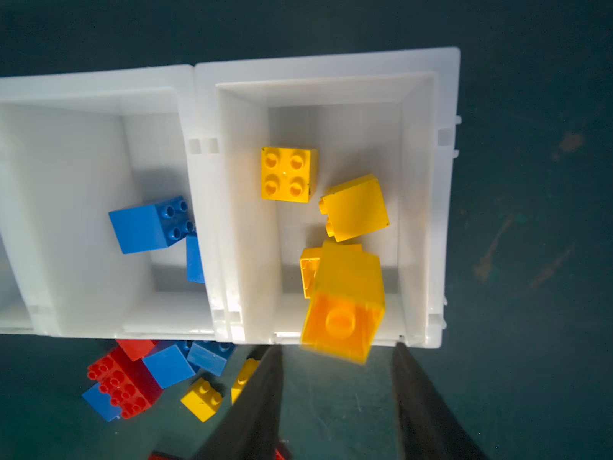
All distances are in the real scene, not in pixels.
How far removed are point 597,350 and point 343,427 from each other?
24.0 centimetres

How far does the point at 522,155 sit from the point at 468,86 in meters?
0.06

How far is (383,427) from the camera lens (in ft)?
0.86

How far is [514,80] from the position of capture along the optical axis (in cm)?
16.2

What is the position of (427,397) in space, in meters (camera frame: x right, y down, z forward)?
(0.033, 0.042, 0.069)

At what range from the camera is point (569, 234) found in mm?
182

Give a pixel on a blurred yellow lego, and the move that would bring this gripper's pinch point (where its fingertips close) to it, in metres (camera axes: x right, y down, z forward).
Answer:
[343, 307], offset (0.013, -0.007, 0.046)

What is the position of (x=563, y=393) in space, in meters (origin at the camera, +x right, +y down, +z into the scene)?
(0.235, 0.139, 0.219)

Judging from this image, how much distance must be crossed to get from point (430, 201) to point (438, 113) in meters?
0.04

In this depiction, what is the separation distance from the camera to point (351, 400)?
0.852 feet

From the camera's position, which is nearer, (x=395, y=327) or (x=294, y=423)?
(x=395, y=327)

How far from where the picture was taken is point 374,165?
19.2cm

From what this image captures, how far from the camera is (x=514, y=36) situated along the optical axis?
0.15 m

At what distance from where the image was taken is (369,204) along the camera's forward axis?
6.65 inches

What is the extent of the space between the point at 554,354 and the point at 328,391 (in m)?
0.21

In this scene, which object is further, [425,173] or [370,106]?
[370,106]

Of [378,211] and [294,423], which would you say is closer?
[378,211]

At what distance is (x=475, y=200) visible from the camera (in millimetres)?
188
